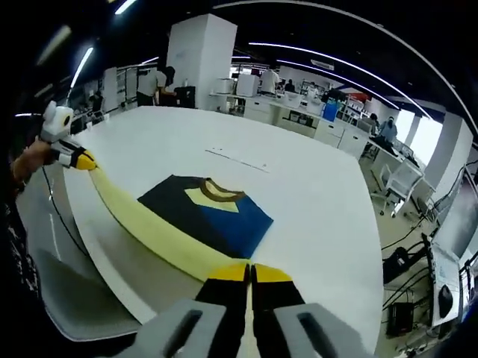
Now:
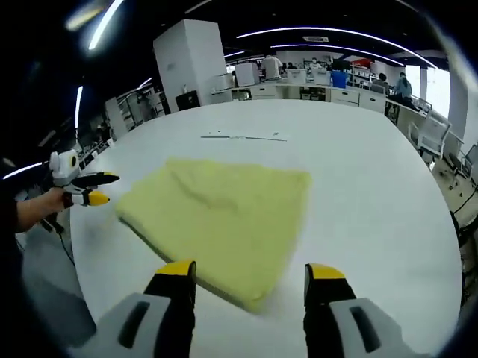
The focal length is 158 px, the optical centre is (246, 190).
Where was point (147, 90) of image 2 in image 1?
[147, 69]
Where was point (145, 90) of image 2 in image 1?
[145, 68]
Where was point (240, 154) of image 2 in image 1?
[237, 177]
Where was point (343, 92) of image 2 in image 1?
[330, 125]
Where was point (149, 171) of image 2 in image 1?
[160, 170]
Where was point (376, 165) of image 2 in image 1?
[329, 204]
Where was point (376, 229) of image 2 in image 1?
[315, 243]
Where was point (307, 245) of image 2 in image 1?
[274, 243]
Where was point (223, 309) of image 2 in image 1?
hidden
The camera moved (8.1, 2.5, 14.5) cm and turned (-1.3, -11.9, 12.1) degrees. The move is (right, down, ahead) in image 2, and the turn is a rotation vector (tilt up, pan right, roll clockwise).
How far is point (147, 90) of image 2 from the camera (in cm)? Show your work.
In image 1: (147, 69)
Lens distortion: too large to triangulate
Depth ≈ 405.9 cm
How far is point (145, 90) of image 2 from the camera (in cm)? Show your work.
In image 1: (145, 68)
Lens distortion: too large to triangulate
Depth ≈ 404.7 cm
